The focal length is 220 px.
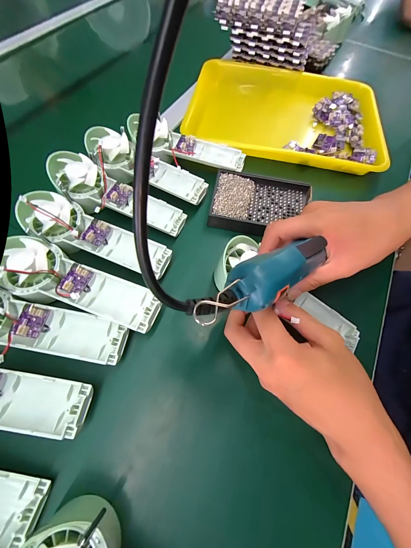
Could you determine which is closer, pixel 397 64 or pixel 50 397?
pixel 50 397

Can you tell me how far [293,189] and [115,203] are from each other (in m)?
0.25

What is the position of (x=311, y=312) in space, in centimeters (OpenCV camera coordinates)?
(12.3, 4.5, 25.3)

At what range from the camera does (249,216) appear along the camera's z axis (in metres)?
0.30

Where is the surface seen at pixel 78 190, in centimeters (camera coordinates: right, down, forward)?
(-16.4, -10.8, 28.3)

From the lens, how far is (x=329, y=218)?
19.3 centimetres

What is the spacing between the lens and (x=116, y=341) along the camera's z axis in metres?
0.21

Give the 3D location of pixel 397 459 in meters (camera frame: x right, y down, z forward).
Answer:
(0.141, 0.137, 0.161)

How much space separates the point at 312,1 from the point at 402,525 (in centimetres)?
107.6

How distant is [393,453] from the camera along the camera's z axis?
0.532 ft

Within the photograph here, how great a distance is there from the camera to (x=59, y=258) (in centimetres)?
24.1

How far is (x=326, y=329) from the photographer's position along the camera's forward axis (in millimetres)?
196

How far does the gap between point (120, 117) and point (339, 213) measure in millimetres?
512

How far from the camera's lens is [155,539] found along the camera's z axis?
18.4 centimetres

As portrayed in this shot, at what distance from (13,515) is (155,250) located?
253 mm

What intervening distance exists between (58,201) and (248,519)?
415 mm

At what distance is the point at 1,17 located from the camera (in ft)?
2.12

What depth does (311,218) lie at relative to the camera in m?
0.20

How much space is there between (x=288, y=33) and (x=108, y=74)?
1.147 ft

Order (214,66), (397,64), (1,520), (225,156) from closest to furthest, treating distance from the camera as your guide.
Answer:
(1,520), (225,156), (214,66), (397,64)

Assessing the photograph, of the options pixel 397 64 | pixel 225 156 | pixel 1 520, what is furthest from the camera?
pixel 397 64

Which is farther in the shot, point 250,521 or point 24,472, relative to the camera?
point 250,521

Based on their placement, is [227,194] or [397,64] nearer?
[227,194]
